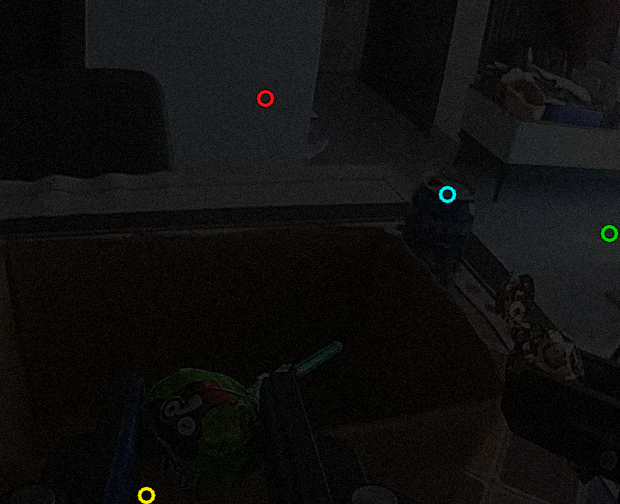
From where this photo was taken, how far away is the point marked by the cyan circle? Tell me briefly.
519 mm from the camera.
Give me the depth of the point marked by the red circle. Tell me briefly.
About 1512 mm from the camera.
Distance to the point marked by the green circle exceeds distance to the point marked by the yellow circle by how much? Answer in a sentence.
The gap is 2220 mm.
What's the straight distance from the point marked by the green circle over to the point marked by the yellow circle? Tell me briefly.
roughly 2640 mm
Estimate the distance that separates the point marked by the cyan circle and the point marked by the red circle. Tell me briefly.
1079 mm or so.
